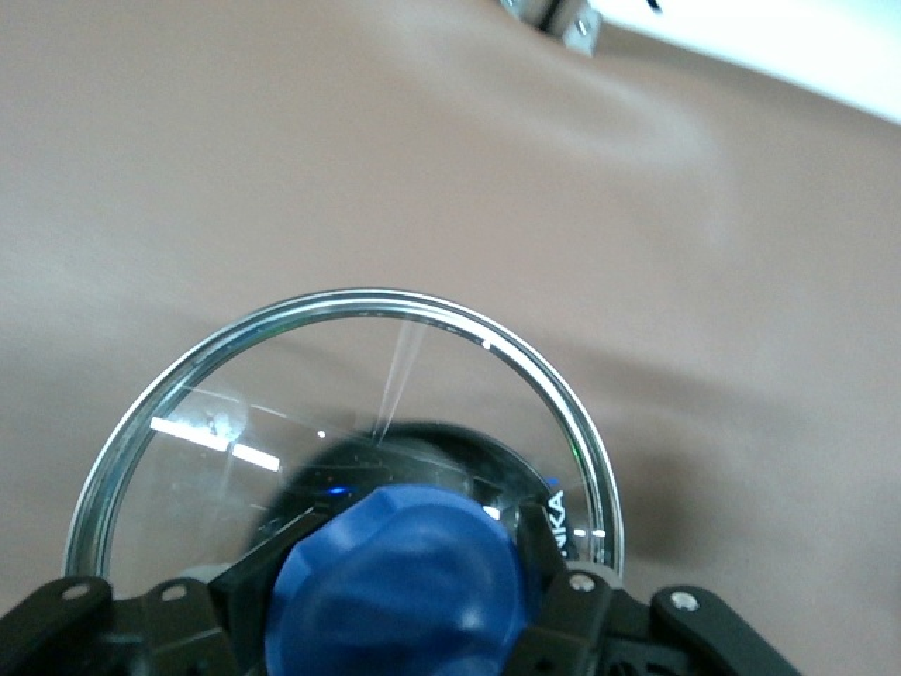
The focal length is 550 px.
1. How far would my fingertips travel in a straight line to get to the dark pot at column 430, row 454? No need to be exact. Answer in a sentence.
The gap is 6 cm.
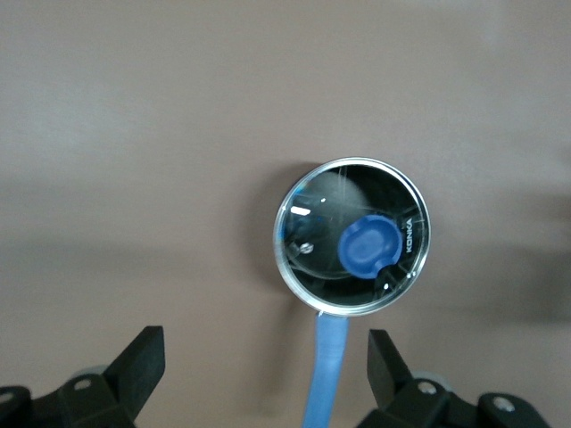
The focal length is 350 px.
2. How far would my fingertips travel in a straight line to get to the lidded pot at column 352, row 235? No need to be exact. Answer in a sentence.
The gap is 19 cm.
